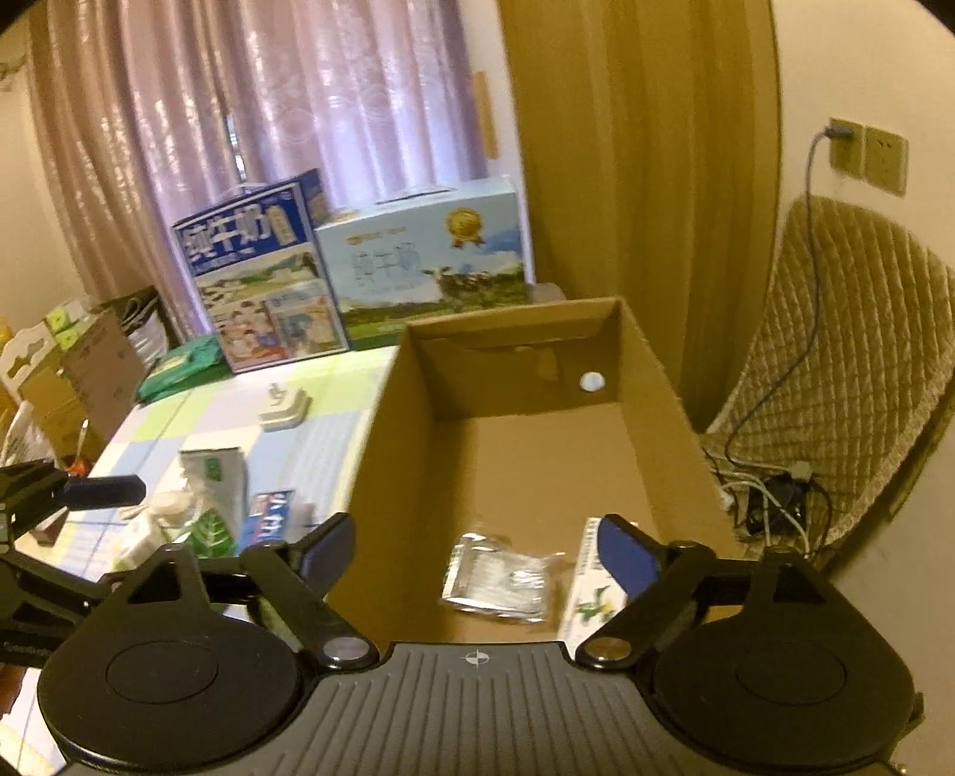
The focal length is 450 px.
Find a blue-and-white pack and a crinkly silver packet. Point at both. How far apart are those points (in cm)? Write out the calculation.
Blue-and-white pack: at (272, 517), depth ≈ 39.4 cm
Crinkly silver packet: at (502, 576), depth ≈ 32.2 cm
Offset across the image ≈ 21.7 cm
Depth offset = 39.4 - 32.2 = 7.2 cm
Straight-line distance = √(offset across the image² + depth offset²) = √(21.7² + 7.2²) = 22.9 cm
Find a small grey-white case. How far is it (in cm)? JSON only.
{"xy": [287, 412], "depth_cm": 53.9}
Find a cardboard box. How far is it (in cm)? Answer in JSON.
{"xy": [382, 454], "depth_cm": 33.2}
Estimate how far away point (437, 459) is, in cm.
46.0
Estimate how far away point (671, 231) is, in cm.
69.5
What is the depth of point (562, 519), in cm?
38.1
